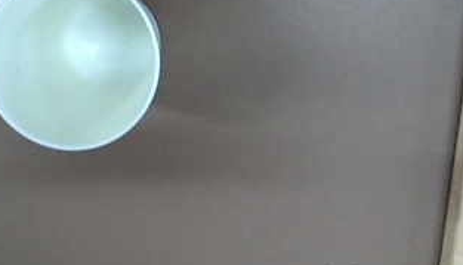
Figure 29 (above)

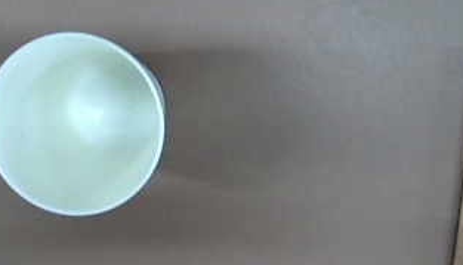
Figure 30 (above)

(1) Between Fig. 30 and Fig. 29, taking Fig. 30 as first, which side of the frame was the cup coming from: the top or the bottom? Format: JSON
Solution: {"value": "the bottom"}
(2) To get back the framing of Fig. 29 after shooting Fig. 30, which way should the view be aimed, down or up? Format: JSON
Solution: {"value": "down"}
